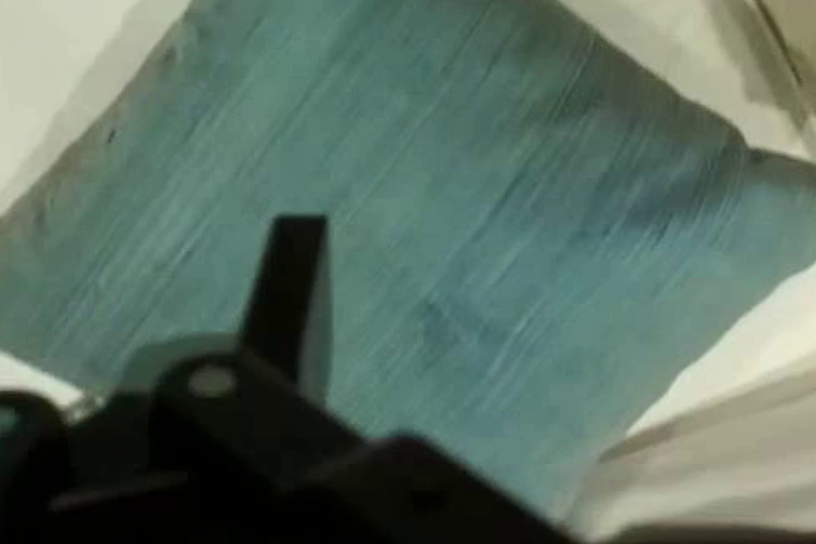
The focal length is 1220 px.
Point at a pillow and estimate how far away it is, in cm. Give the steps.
Location: (373, 87)
Edges: (150, 59), (619, 436)
Apparent span = √((619 − 150)² + (436 − 59)²) = 602 px
Actual span ≈ 30.7 cm
Distance from the camera = focal length × actual span ÷ apparent span = 1220 × 30.7 ÷ 602 = 62.2 cm
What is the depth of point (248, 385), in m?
0.12
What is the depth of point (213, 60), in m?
0.58
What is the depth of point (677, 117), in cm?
62.6
